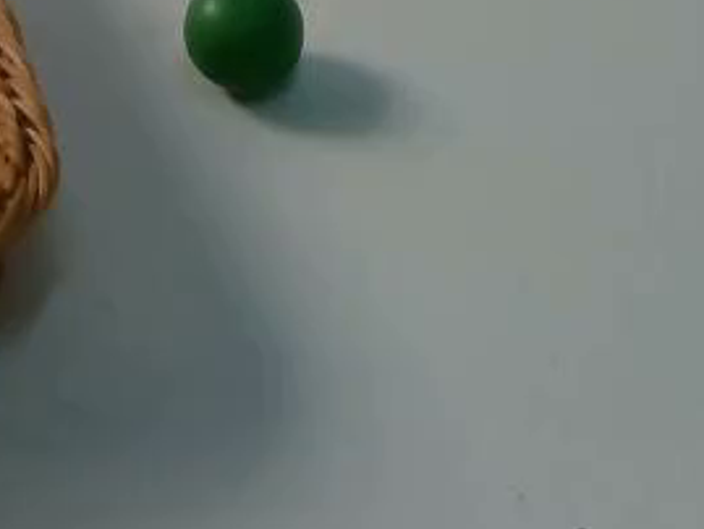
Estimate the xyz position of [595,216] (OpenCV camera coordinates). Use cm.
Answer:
(8.4, -1.7, 54.7)

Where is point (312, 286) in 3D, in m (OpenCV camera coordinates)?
(-0.013, 0.007, 0.526)

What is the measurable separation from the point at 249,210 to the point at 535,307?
106 millimetres

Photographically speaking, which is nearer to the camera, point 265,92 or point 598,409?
point 598,409

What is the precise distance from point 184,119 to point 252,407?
0.138 m

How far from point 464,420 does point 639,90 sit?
6.76 inches

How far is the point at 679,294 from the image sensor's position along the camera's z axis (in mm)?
521

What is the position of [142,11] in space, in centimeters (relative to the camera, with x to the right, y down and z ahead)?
(-8.1, -9.8, 62.9)

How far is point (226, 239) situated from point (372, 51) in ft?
0.370

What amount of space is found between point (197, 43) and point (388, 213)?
0.095 meters

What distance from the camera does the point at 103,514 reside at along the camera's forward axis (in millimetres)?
464

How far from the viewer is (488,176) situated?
1.843 feet

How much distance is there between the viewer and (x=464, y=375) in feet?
1.635

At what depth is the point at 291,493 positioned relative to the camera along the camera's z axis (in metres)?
0.468

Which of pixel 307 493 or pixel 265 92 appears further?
pixel 265 92

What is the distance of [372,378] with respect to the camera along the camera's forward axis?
498 mm

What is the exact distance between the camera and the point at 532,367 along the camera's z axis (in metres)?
0.500

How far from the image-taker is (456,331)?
20.13 inches

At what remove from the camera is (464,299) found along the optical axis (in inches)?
20.52

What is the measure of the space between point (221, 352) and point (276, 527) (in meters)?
0.070
